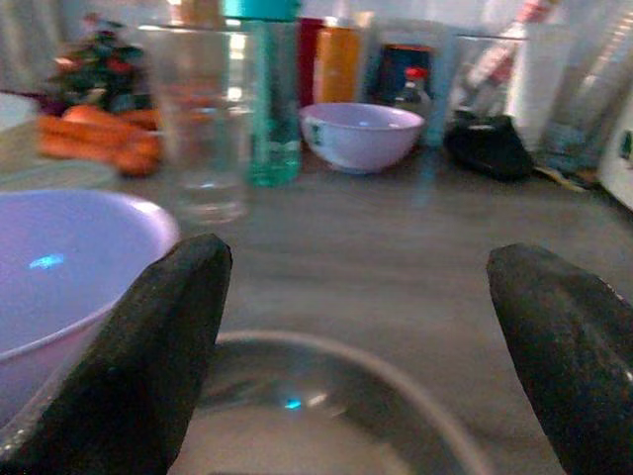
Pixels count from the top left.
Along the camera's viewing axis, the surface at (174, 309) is 0.066 m out.
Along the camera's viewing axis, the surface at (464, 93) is 0.472 m out.
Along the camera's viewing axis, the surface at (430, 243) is 0.277 m out.
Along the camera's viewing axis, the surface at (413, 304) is 0.213 m out.
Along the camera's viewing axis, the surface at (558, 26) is 0.409 m out.
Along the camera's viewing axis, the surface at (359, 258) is 0.255 m out.
